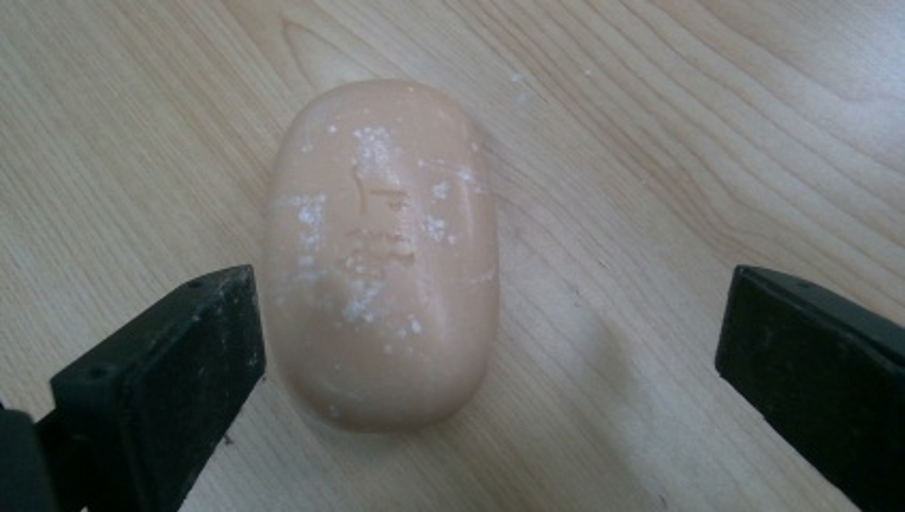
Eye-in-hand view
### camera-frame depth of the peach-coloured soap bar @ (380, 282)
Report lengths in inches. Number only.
4.0

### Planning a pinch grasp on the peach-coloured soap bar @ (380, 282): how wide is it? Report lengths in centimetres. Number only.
5.4

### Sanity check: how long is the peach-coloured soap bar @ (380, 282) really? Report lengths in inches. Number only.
3.4

